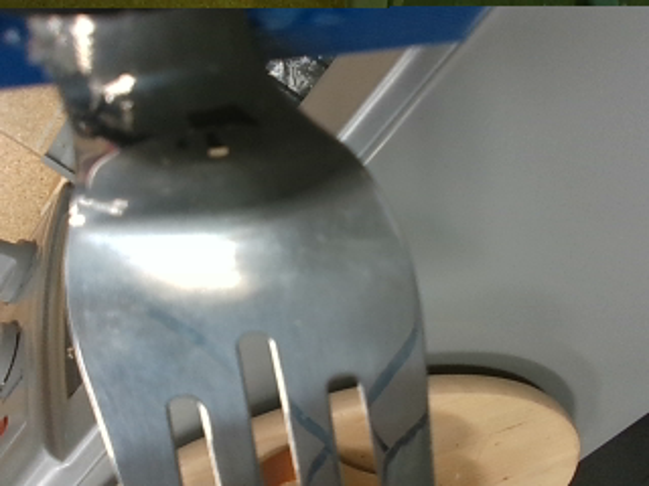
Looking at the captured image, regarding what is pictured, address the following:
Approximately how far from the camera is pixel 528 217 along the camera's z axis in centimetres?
18.7

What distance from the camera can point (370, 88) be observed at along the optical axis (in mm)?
162

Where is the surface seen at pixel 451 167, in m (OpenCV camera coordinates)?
(0.033, -0.021, 0.174)

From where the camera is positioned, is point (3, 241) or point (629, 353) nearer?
point (629, 353)

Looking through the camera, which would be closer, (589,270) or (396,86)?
(396,86)

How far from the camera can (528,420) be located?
21.7cm

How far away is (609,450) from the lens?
28.1 cm

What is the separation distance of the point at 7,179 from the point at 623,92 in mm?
401

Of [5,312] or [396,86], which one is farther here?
[5,312]

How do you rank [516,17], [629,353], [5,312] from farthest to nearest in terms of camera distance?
[5,312] > [629,353] > [516,17]

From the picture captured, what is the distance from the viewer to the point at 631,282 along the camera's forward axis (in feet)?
0.688

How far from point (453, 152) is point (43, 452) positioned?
7.37 inches

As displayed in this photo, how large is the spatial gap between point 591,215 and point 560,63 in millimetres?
52

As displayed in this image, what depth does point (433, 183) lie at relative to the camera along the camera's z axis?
0.577 ft

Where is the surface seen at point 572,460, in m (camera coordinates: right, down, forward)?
(0.090, 0.083, 0.235)

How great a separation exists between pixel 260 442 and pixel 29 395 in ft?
0.362

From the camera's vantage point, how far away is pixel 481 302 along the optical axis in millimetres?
206

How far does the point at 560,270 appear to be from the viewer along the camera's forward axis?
202 mm

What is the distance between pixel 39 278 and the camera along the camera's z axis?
29.8 cm

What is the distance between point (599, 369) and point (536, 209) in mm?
85

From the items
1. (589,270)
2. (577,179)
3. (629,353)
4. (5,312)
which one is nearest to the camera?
(577,179)

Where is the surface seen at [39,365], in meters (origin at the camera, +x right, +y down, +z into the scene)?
(-0.122, 0.052, 0.259)

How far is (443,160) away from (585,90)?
0.041m
